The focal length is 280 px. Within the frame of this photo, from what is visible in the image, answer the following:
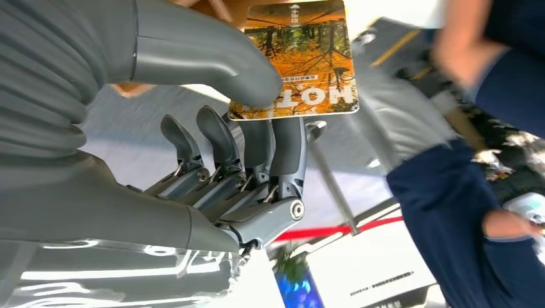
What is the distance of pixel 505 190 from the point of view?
1113mm

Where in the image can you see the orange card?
[296,58]

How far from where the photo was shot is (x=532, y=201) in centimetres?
104.4

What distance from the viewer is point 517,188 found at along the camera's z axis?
109.6 cm

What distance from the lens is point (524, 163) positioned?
1.136m

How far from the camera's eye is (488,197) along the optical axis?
798mm

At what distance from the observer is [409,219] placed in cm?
91.3

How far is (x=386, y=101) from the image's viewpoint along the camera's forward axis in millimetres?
990

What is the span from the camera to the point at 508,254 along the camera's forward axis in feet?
2.249
